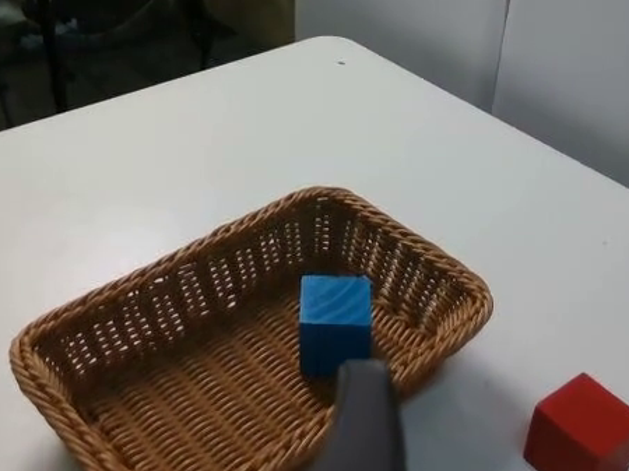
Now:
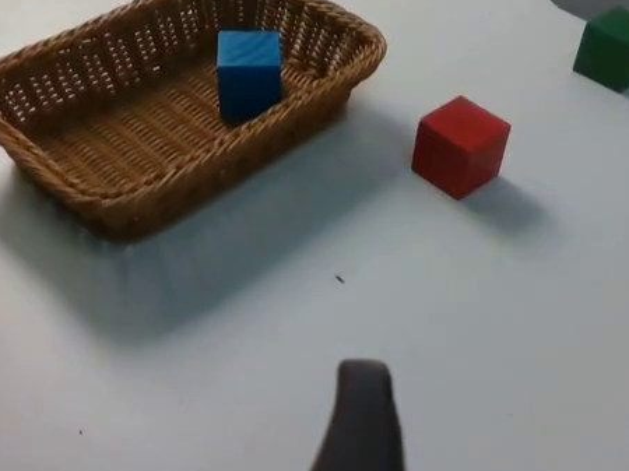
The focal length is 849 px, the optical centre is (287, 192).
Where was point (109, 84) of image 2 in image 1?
[179, 326]
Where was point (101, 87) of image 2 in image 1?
[170, 330]
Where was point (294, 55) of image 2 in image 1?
[384, 294]
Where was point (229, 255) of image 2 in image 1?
out of view
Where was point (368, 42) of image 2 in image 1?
[471, 296]
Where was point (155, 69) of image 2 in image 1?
[230, 306]
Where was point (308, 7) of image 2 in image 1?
[402, 245]
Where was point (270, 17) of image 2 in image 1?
[358, 249]
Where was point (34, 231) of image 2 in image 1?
out of view
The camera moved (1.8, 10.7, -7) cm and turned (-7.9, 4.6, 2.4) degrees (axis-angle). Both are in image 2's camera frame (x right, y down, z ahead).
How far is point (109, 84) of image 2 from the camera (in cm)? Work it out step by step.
Same point in image 1: (179, 326)
Lens distortion: small
Corrected for the turn = (179, 326) rotated by (7.9, -4.6, -2.4) degrees = (114, 215)
Disparity in y = 215 − 84 = 131 px
Pixels from centre = 215 − 192 = 23 px
Depth = (focal length × move down − pixels from centre × move ahead) ÷ disparity = (849 × 10.7 − 23 × (-7)) ÷ 131 = (9084.3 − (-161)) ÷ 131 = 9245.3 ÷ 131 = 70.6 cm
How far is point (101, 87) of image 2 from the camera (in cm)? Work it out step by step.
Same point in image 1: (170, 330)
Lens distortion: small
Corrected for the turn = (170, 330) rotated by (7.9, -4.6, -2.4) degrees = (105, 219)
Disparity in y = 219 − 87 = 132 px
Pixels from centre = 219 − 192 = 27 px
Depth = (focal length × move down − pixels from centre × move ahead) ÷ disparity = (849 × 10.7 − 27 × (-7)) ÷ 132 = (9084.3 − (-189)) ÷ 132 = 9273.3 ÷ 132 = 70.3 cm
